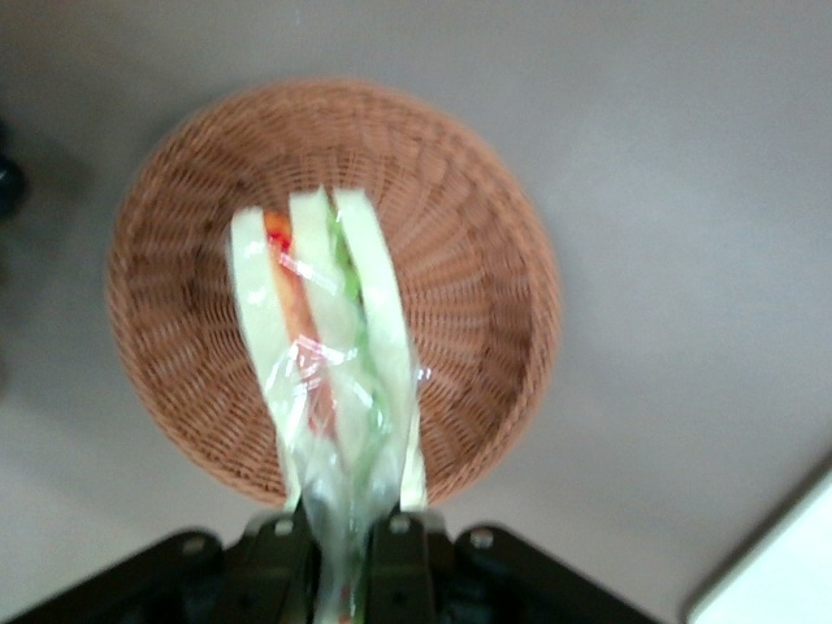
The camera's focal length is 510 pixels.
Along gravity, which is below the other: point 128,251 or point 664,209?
point 664,209
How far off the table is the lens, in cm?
35.6
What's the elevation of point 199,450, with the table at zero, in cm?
5.1
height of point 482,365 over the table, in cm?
1.7
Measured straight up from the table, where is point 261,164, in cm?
1.8
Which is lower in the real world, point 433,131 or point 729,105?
point 729,105
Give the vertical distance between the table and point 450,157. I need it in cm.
5.2
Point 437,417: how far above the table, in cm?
1.8
